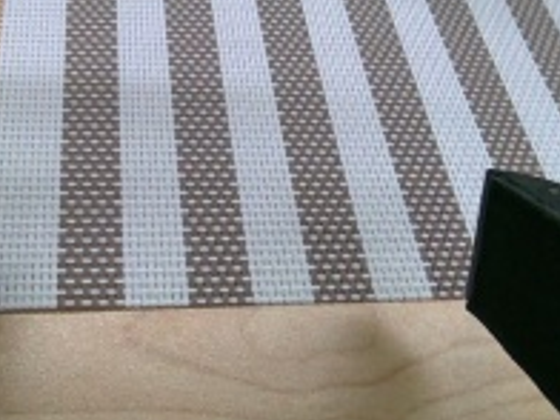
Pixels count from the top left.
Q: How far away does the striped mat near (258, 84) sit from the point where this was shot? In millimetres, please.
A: 137
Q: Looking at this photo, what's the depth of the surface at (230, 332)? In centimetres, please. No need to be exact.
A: 11
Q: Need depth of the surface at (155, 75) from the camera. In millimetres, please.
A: 131
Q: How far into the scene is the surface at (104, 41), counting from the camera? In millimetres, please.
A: 133
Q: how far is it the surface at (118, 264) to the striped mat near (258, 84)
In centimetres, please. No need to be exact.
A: 5
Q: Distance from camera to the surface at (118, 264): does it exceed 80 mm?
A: yes
